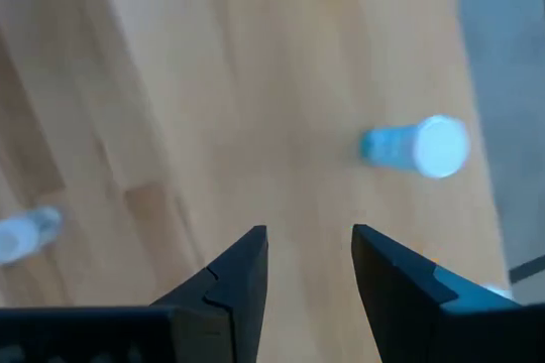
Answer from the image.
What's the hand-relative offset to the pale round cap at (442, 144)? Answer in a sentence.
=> I'd say 0.059 metres right, 0.020 metres up and 0.046 metres forward.
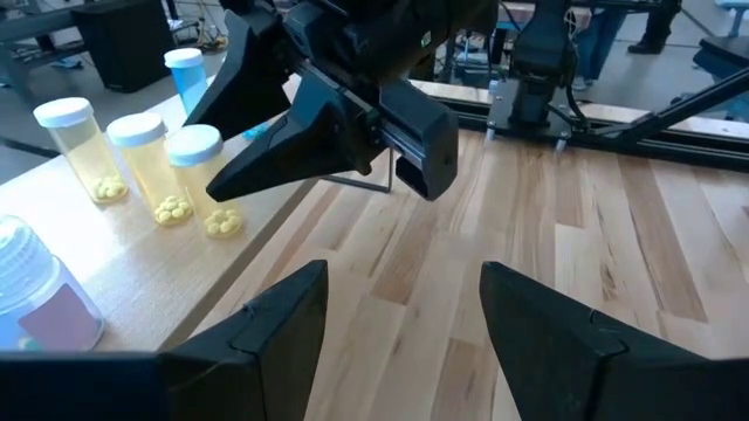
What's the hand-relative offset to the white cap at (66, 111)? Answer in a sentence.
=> I'd say 0.186 metres left, 0.037 metres up and 0.121 metres forward.
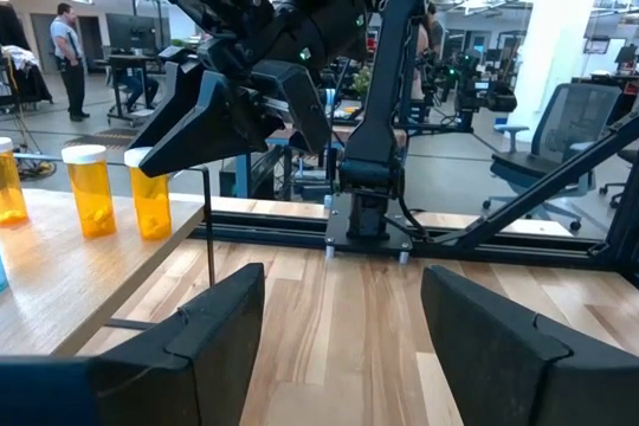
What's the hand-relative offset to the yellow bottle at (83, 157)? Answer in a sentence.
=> I'd say 0.167 metres left, 0.005 metres up and 0.157 metres forward.
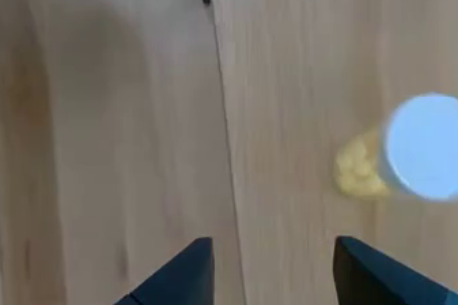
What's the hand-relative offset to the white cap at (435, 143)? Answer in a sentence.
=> I'd say 0.036 metres right, 0.026 metres up and 0.007 metres forward.
